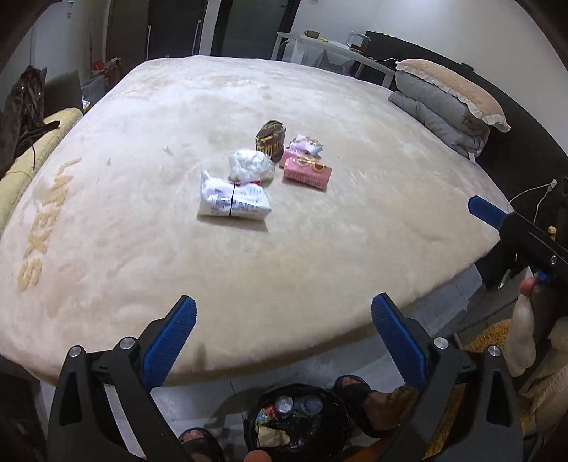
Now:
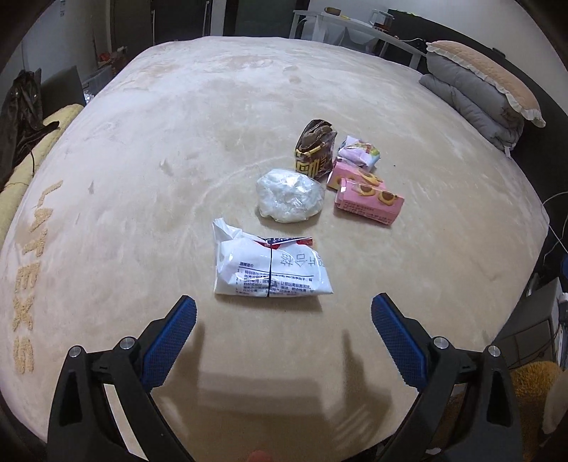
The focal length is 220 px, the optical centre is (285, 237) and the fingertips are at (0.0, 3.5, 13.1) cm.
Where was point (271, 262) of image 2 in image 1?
[234, 191]
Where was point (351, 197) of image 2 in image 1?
[292, 167]
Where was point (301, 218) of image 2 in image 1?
[257, 178]
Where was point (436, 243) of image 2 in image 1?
[368, 206]
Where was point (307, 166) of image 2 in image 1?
[263, 149]
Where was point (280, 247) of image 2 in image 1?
[240, 186]
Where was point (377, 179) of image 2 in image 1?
[315, 160]
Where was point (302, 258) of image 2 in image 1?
[253, 190]
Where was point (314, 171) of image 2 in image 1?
[269, 154]
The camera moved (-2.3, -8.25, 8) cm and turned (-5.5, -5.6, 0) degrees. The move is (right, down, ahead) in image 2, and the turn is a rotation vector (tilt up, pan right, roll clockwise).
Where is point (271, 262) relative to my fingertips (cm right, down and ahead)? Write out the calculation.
In image 1: (234, 191)
Lens distortion: small
Without the rotation = (234, 191) rotated by (5.5, 5.6, 0) degrees = (255, 169)
Shift in y = 169 - 262 = -93 px
Pixels from centre = 169 - 237 = -68 px
Depth = (focal length × move down - pixels from centre × move ahead) / shift = (220 × (-8.25) - (-68) × 8) / (-93) = (-1815 - (-544)) / (-93) = -1271 / (-93) = 13.7 cm
Right of the camera = (x - centre x) × depth / focal length = (271 - 285) × 13.7 / 220 = -0.9 cm
Down from the camera = (y - centre y) × depth / focal length = (262 - 237) × 13.7 / 220 = 1.6 cm
Offset = (right, down, depth) - fingertips = (-0.9, 1.6, 13.7) - (0.0, 3.5, 13.1) = (-0.9, -1.9, 0.6) cm
Would the fingertips close on that exact spot? maybe
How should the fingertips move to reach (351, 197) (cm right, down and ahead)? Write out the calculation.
In image 1: (292, 167)
Lens distortion: small
Without the rotation = (292, 167) rotated by (5.5, 5.6, 0) degrees = (314, 142)
Shift in y = 142 - 197 = -55 px
Pixels from centre = 142 - 237 = -95 px
Depth = (focal length × move down - pixels from centre × move ahead) / shift = (220 × (-8.25) - (-95) × 8) / (-55) = (-1815 - (-760)) / (-55) = -1055 / (-55) = 19.2 cm
Right of the camera ≈ 6.0 cm
Down from the camera ≈ -3.7 cm
Offset = (right, down, depth) - fingertips = (6.0, -3.7, 19.2) - (0.0, 3.5, 13.1) = (6.0, -7.2, 6.1) cm
Would the fingertips close on that exact spot? no
